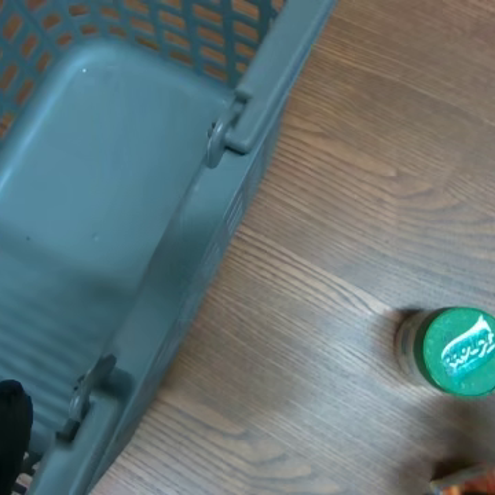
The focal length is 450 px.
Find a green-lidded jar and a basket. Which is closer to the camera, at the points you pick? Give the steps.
Green-lidded jar: at (451, 338), depth ≈ 32.6 cm
Basket: at (54, 128), depth ≈ 44.3 cm
Comparison: 32.6 < 44.3
Answer: green-lidded jar
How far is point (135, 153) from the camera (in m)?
0.438
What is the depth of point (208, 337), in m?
0.414
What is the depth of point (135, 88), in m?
0.450
